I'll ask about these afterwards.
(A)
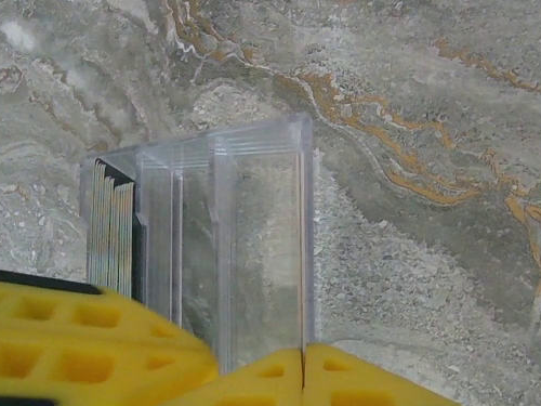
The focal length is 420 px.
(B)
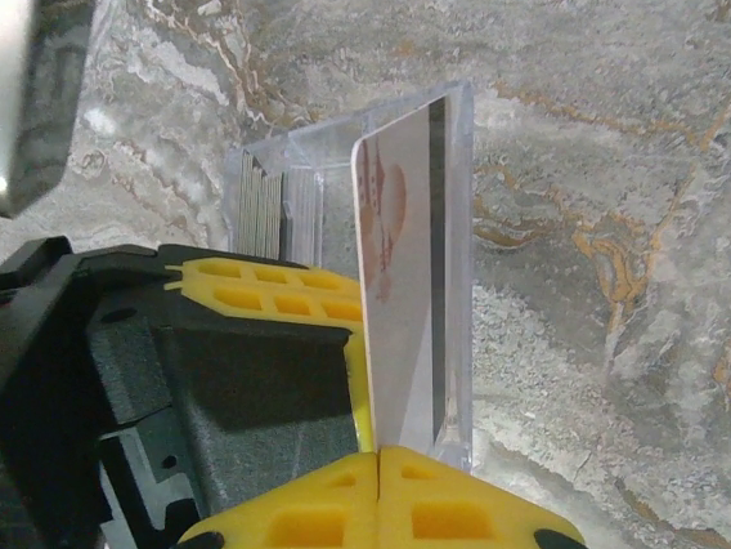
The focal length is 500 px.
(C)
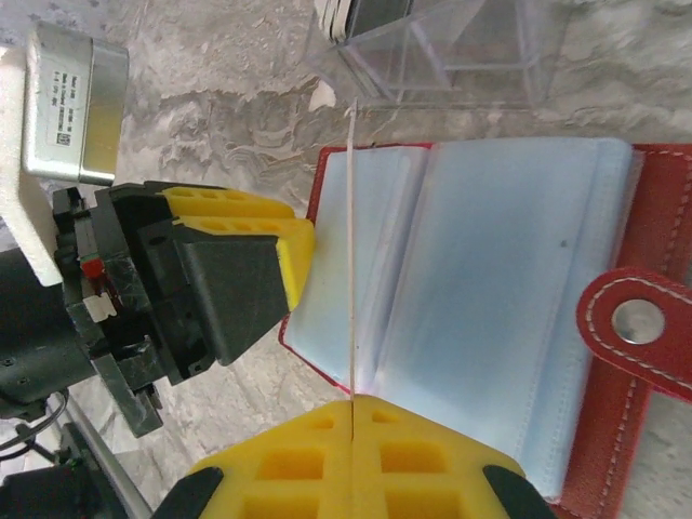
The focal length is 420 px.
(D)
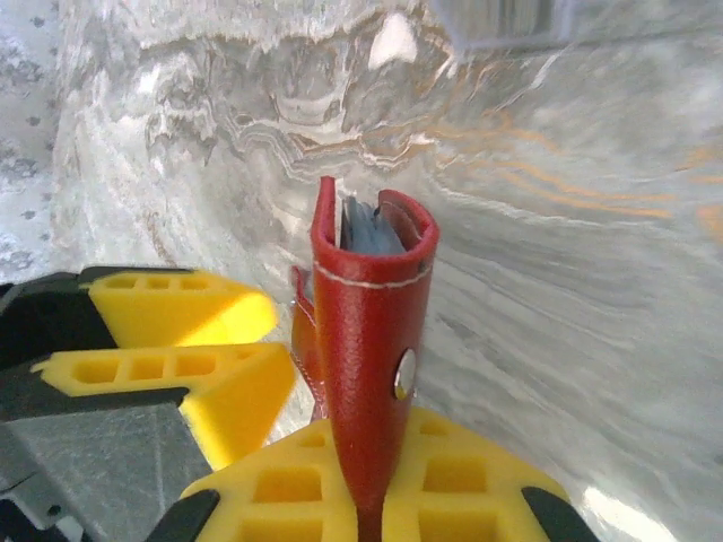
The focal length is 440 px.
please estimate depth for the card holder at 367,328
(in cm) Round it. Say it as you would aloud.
five centimetres
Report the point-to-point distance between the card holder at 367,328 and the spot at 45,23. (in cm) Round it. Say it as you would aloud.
sixty-nine centimetres
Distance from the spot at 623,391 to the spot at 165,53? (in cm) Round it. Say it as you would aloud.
thirty-one centimetres
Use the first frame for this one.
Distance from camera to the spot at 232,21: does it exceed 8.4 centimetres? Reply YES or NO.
YES
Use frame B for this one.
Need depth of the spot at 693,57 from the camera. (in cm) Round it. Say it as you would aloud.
sixteen centimetres
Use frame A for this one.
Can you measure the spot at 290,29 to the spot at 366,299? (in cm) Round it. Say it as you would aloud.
twelve centimetres
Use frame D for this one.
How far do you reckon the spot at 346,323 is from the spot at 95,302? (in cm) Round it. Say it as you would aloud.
thirteen centimetres
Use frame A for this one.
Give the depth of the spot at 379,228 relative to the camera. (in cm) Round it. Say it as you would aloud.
sixteen centimetres
